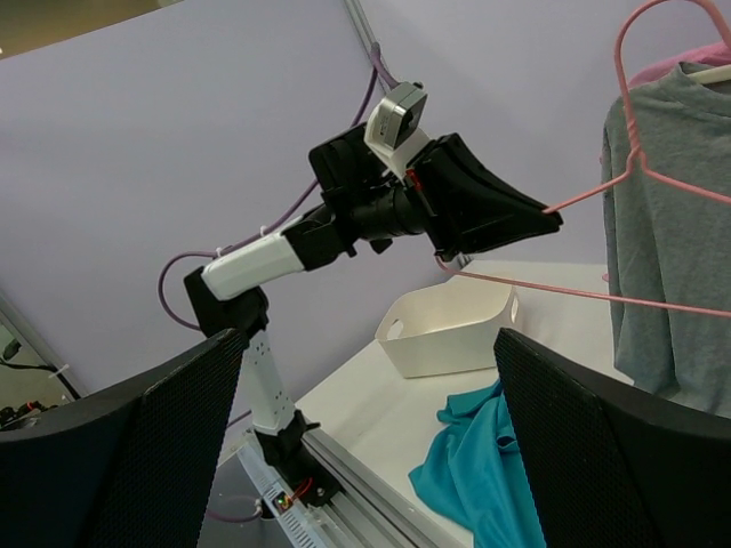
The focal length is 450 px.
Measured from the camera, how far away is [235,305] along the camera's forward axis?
0.642 metres

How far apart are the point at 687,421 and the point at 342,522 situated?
0.750 metres

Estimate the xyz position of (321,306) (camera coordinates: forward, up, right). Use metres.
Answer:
(1.185, -0.073, -0.128)

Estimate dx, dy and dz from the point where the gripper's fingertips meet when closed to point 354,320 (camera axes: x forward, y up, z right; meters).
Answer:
(1.093, -0.095, -0.041)

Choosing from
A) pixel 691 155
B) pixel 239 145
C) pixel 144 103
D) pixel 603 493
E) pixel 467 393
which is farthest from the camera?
pixel 239 145

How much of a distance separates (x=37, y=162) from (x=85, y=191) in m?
0.091

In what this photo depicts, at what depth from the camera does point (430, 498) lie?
0.653m

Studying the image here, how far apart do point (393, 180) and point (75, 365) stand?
32.55 inches

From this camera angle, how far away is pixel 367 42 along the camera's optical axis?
3.908 ft

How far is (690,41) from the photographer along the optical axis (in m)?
0.686

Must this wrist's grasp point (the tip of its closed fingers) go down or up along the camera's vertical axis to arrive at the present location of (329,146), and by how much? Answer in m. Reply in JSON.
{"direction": "up", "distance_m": 0.147}

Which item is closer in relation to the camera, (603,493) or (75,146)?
(603,493)

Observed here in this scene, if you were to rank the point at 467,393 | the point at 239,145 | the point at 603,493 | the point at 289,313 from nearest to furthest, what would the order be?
the point at 603,493 → the point at 467,393 → the point at 239,145 → the point at 289,313

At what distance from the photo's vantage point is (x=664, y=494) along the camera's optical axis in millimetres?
64

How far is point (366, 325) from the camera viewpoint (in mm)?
1264

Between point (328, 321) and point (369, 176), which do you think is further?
point (328, 321)

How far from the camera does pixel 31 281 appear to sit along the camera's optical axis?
0.855 m

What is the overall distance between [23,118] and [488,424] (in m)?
0.994

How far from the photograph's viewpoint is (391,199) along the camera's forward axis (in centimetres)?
43.1

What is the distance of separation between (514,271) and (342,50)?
0.741 m

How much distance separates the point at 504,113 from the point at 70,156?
36.12 inches

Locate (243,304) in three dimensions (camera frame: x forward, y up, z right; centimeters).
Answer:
(65.2, -3.7, -18.4)

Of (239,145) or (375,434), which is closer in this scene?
(375,434)

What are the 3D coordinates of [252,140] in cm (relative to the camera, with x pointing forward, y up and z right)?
(105.8, 32.7, -27.8)

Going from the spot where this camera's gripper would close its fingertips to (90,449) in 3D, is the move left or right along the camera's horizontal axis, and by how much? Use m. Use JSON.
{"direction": "left", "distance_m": 0.043}

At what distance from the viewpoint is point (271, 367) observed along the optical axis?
2.414ft

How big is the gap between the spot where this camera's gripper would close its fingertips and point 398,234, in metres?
0.307
